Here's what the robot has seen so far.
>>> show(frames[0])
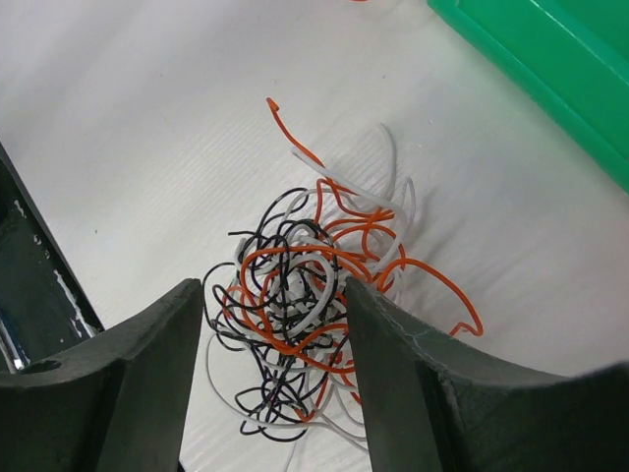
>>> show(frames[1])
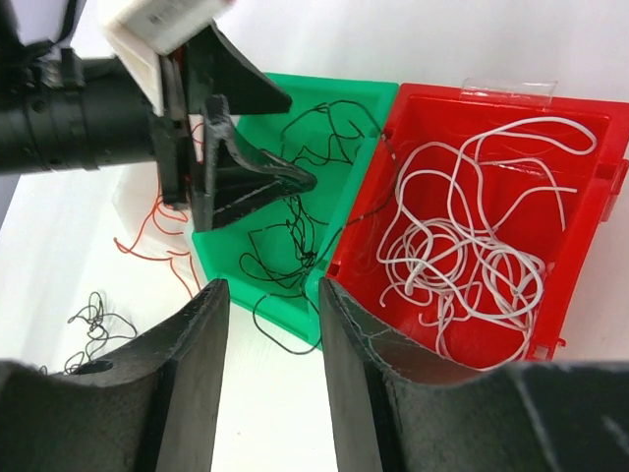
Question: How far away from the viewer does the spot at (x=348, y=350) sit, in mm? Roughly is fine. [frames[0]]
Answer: 200

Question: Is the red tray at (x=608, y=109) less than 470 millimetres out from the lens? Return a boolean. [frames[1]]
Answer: True

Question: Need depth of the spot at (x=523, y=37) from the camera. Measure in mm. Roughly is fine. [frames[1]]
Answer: 321

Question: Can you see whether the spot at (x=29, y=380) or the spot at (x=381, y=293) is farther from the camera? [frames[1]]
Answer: spot at (x=381, y=293)

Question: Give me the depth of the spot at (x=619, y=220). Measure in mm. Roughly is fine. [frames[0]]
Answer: 186

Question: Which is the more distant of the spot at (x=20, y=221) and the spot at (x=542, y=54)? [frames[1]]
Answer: spot at (x=20, y=221)

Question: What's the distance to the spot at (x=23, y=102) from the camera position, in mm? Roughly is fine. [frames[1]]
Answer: 185

